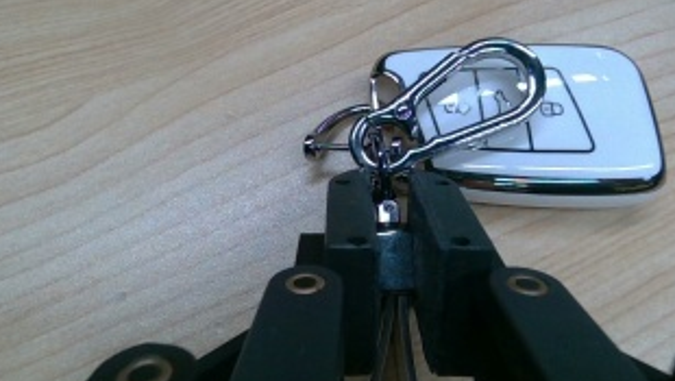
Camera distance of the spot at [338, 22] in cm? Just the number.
14.0
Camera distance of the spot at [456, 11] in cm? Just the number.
14.1
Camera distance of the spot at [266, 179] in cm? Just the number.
12.0
